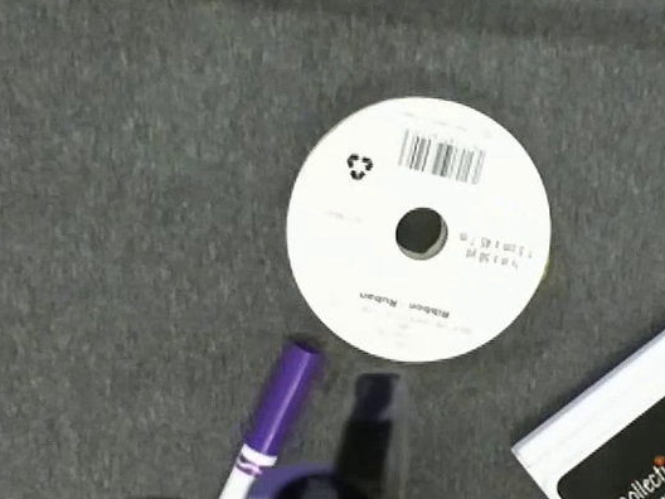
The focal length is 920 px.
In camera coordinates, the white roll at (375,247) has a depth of 354 mm.
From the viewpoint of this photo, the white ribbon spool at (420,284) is 357 mm away.
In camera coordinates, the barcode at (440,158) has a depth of 347 mm.
